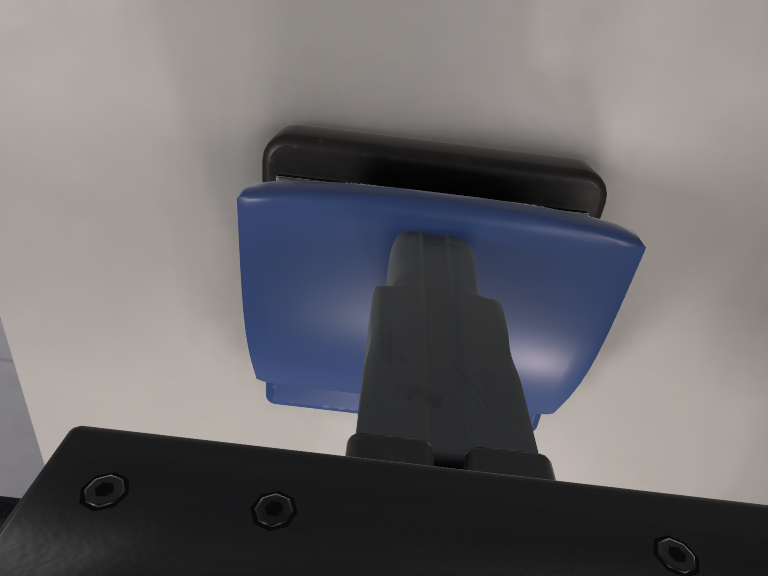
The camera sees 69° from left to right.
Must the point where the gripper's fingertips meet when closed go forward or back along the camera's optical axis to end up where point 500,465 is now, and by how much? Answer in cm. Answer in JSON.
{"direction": "back", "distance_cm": 7.4}

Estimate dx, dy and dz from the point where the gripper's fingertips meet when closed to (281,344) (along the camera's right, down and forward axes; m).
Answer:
(-0.043, 0.020, 0.022)

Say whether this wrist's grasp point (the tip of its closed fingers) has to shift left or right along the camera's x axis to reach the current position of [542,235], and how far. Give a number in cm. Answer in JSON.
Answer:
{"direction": "right", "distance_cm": 2.9}

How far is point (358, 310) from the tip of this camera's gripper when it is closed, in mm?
22

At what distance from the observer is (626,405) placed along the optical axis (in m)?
0.250

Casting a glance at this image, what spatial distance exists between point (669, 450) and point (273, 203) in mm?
223

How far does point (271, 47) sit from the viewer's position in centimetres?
18.0

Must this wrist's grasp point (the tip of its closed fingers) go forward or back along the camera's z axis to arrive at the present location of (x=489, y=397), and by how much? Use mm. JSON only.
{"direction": "back", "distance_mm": 61}

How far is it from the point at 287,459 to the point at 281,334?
10.8 cm

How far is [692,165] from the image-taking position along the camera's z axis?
0.193m

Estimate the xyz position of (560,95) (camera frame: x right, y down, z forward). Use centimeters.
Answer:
(5.8, -6.3, 18.3)

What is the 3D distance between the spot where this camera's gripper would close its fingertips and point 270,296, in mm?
45

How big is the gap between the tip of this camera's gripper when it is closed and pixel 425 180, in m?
0.045

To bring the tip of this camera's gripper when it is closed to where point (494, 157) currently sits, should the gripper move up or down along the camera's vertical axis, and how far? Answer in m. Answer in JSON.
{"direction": "up", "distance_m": 0.040}

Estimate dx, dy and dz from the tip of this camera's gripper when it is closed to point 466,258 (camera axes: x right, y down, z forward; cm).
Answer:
(0.9, -0.5, -1.8)

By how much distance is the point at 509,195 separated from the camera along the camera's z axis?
0.185 meters

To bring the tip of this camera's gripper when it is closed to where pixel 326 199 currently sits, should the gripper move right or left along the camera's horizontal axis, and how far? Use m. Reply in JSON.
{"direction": "left", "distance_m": 0.026}

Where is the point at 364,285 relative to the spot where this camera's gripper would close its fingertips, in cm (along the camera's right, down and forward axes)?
(-1.7, 0.2, 0.3)

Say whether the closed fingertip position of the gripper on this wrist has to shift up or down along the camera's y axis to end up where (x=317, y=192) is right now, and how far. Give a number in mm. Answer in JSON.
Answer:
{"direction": "up", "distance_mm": 22}
